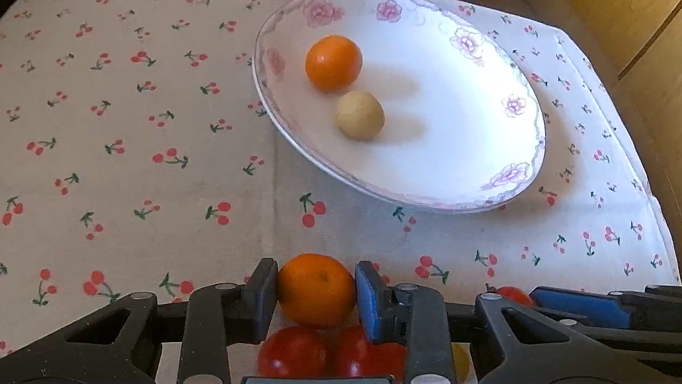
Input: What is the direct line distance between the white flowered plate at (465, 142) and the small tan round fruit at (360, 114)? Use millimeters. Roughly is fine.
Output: 77
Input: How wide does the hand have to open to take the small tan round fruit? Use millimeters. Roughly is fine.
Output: 27
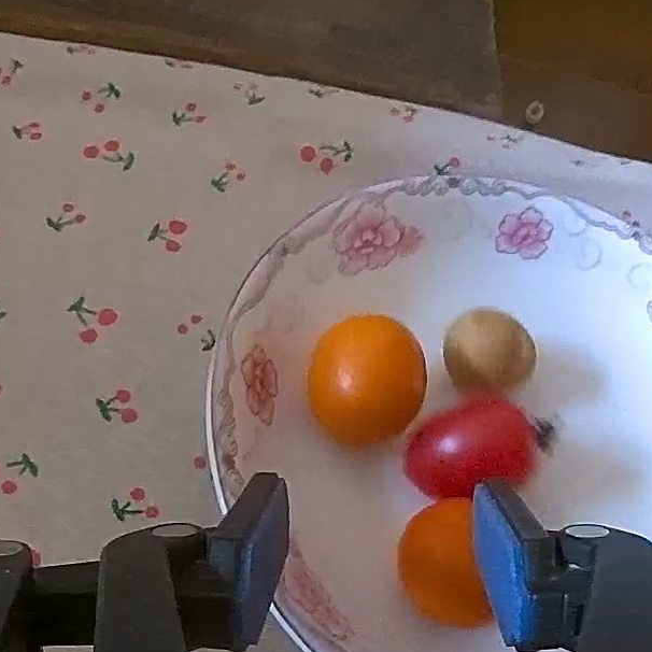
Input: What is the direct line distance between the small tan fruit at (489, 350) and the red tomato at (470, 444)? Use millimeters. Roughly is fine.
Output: 40
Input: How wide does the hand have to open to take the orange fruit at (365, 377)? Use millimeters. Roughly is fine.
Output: 33
